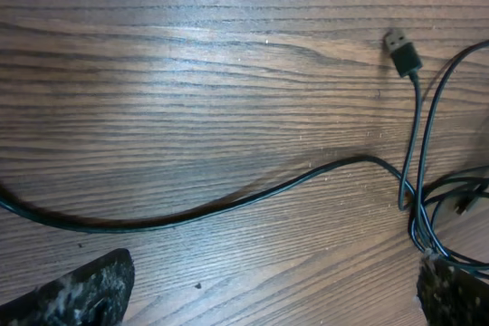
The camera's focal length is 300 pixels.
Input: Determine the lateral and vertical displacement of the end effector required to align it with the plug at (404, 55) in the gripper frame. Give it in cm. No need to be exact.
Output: 9 cm to the right, 5 cm up
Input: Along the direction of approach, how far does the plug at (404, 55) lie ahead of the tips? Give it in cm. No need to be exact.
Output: 14 cm
